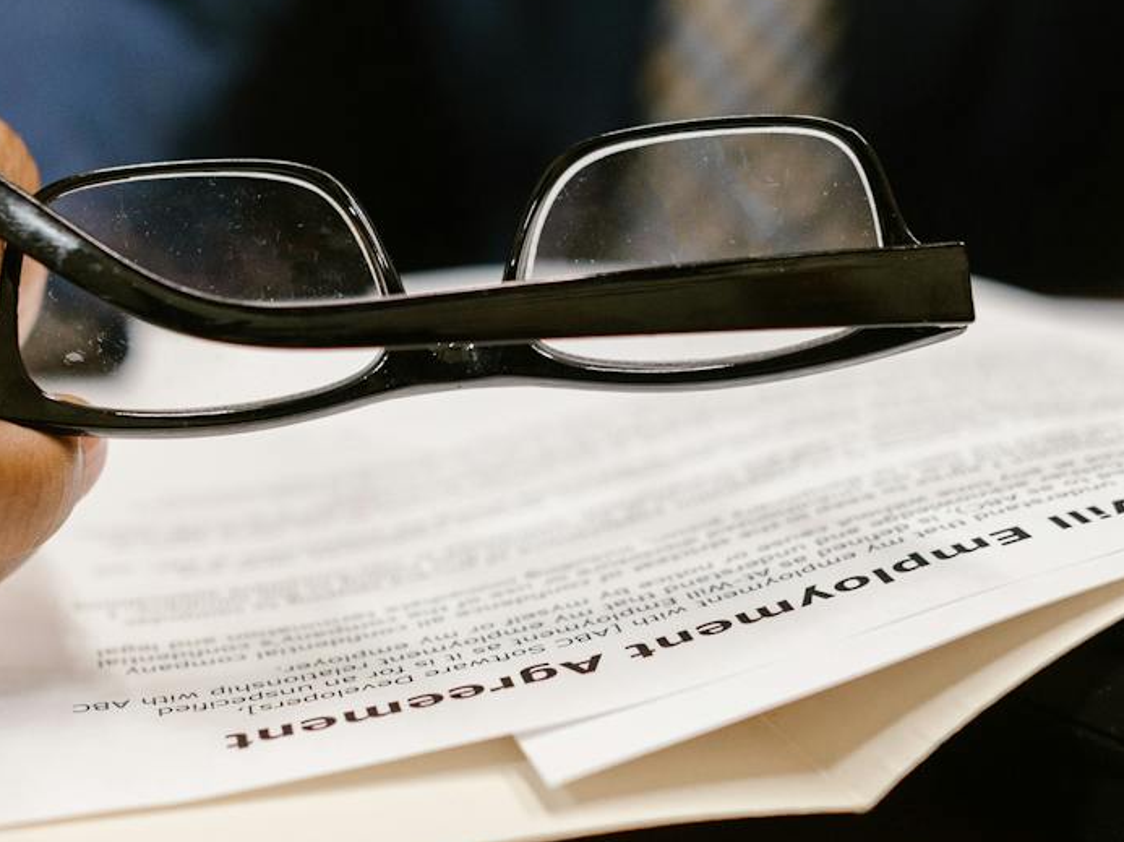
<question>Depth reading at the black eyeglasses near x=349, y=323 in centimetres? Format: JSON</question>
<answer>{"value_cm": 27.5}</answer>
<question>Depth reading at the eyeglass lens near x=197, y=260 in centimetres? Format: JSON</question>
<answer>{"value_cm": 28.1}</answer>
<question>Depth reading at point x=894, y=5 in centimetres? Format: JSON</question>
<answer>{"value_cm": 72.1}</answer>
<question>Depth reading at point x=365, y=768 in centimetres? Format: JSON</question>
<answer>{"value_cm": 28.0}</answer>
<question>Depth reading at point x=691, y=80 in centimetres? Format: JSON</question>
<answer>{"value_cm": 74.2}</answer>
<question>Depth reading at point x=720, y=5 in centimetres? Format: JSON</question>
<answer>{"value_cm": 73.8}</answer>
